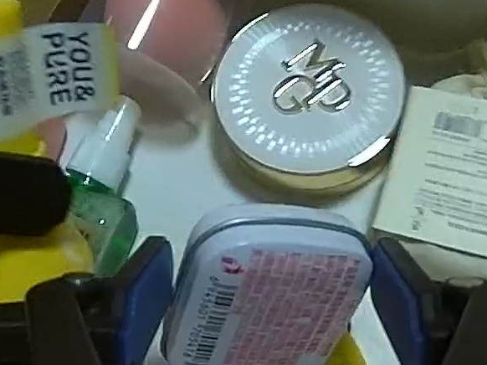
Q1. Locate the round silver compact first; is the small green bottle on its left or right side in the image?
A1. left

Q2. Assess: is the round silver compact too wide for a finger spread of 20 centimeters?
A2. nope

